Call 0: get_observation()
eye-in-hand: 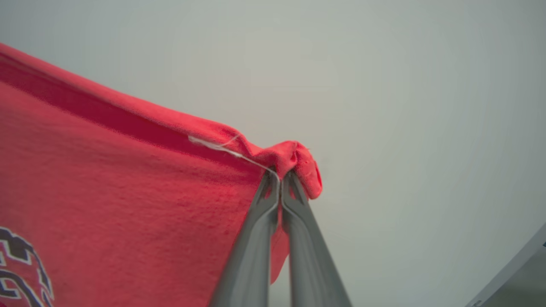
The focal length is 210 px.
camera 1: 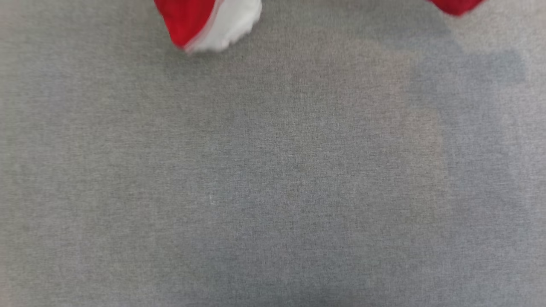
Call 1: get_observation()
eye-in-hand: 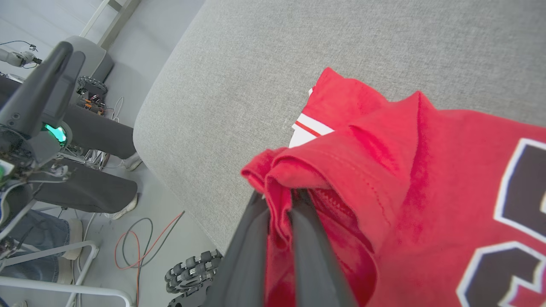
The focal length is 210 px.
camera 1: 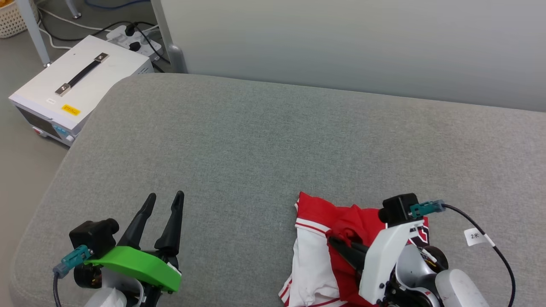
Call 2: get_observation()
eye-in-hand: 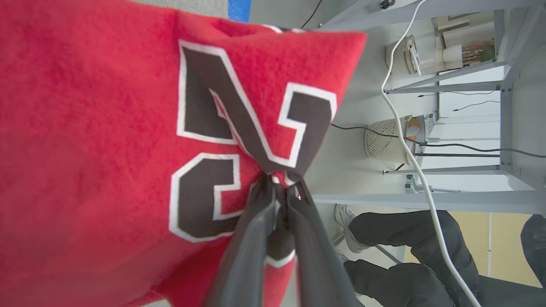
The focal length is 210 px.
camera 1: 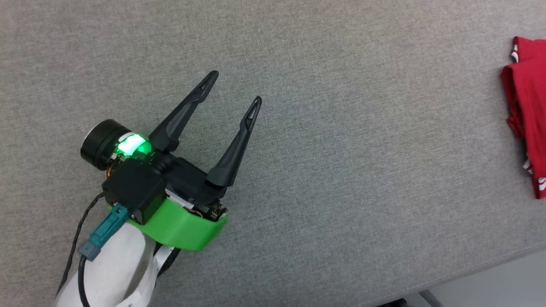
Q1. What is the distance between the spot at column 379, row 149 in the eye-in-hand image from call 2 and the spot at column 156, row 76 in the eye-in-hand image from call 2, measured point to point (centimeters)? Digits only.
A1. 156

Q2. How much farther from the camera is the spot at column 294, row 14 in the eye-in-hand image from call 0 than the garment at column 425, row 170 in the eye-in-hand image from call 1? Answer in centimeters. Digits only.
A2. 23

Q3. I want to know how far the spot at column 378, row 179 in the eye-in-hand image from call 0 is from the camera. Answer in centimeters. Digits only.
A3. 39

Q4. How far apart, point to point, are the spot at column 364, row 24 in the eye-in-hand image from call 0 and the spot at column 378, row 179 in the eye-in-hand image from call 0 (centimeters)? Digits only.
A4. 27

